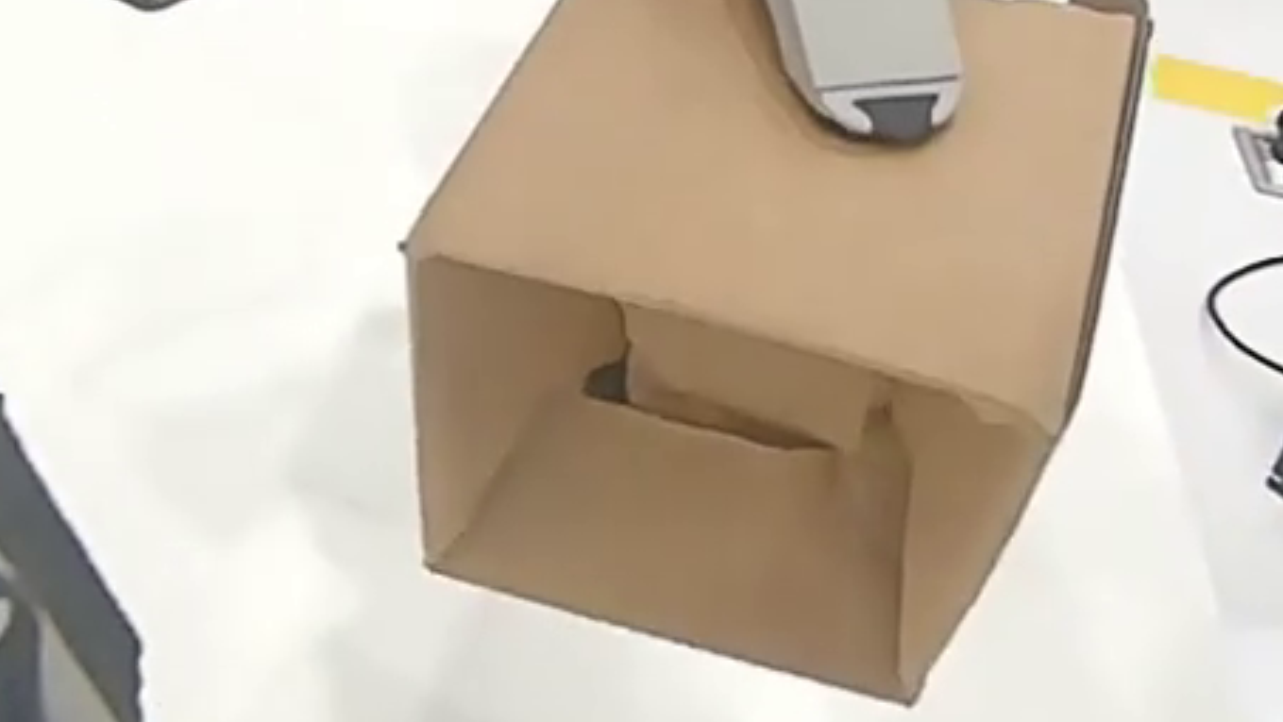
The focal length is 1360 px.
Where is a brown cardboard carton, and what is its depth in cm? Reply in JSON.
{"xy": [689, 106], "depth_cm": 17.9}
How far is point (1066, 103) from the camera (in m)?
0.183
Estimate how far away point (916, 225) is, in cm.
16.5
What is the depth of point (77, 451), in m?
0.393
